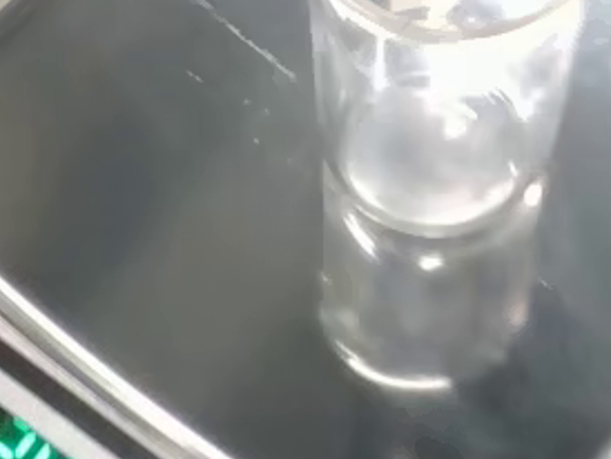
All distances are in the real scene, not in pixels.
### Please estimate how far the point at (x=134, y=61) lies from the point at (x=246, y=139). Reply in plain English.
Roughly 32 millimeters in a straight line.

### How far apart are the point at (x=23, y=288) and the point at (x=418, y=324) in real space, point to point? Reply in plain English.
That's roughly 84 millimeters.

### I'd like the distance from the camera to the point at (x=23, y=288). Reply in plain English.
288 millimeters or so.

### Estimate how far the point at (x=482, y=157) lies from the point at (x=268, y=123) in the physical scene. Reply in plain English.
Around 51 millimeters.

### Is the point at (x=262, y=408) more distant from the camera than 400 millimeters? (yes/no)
no

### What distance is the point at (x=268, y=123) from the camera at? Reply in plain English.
It's roughly 307 millimeters from the lens.

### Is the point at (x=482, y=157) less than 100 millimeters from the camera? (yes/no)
no

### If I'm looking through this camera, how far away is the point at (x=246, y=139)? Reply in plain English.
I'd say 306 millimeters.

